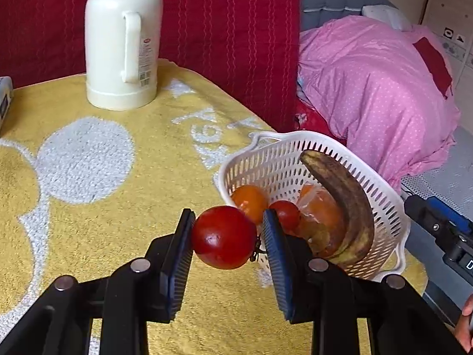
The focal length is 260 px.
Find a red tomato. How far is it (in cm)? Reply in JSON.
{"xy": [286, 210], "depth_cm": 21.5}
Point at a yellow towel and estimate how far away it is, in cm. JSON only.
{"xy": [77, 186], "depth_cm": 25.3}
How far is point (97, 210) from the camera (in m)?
0.24
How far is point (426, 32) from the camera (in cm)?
155.9
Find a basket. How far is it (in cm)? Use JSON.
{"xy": [272, 166], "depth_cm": 27.7}
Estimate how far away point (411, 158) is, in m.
0.89
